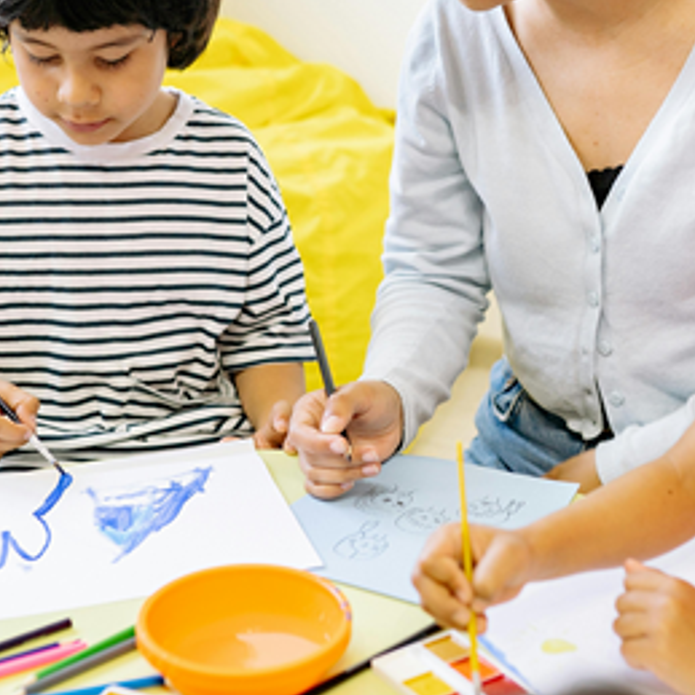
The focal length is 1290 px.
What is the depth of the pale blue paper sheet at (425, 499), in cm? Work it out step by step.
Opposite edges: (329, 579), (562, 481)
True size ≈ 18.2 cm
Size in the image = √((562 − 329)² + (579 − 481)²) = 253 px
Depth = focal length × true size ÷ size in the image = 1290 × 18.2 ÷ 253 = 92.8 cm
